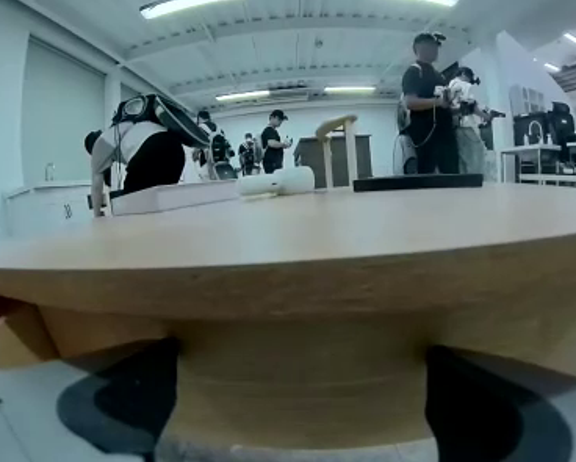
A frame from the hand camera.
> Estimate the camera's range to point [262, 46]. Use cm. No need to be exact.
It's 338 cm away.
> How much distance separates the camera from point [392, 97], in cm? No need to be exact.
461 cm or so.
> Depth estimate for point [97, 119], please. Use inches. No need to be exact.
111 in.
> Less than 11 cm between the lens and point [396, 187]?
nope
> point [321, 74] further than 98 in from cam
yep
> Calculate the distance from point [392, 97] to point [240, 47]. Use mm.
Approximately 3369 mm.
